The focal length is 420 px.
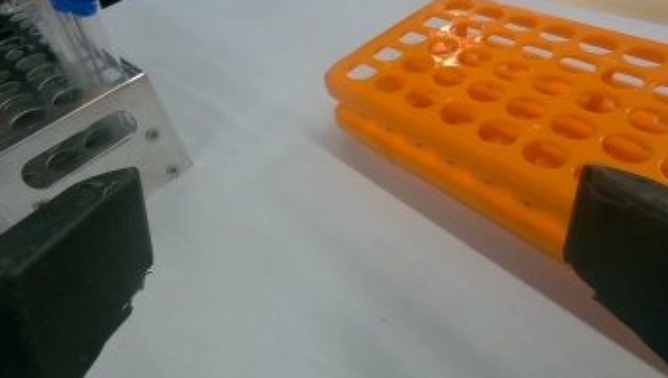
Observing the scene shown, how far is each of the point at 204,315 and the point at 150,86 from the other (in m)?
0.131

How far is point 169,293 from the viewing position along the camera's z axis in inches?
8.63

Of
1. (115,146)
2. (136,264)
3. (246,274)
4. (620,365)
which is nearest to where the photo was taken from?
(136,264)

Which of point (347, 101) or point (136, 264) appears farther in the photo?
point (347, 101)

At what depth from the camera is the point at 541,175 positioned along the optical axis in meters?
0.172

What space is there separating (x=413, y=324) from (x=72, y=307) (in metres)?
0.153

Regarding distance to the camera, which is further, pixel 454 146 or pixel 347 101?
pixel 347 101

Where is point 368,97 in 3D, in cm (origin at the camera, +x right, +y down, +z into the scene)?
(1.9, -4.9, 22.8)

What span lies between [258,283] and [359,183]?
83 millimetres

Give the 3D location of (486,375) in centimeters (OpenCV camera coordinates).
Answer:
(6.1, 7.5, 17.0)

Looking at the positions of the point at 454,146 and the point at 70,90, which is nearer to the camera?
the point at 454,146

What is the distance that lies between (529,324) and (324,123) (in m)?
0.179

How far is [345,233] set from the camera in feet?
0.750

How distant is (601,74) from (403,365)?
6.65 inches

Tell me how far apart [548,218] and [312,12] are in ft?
1.049

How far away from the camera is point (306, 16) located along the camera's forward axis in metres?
0.411

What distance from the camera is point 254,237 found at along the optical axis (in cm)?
23.6

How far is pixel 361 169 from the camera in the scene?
0.850ft

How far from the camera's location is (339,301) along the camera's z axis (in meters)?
0.202

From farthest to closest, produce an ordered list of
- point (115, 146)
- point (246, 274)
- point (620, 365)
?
point (115, 146), point (246, 274), point (620, 365)

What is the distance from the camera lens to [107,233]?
70 millimetres

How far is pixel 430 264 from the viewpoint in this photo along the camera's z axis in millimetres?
208

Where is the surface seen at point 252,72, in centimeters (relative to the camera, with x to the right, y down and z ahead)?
(-6.9, -9.9, 35.6)
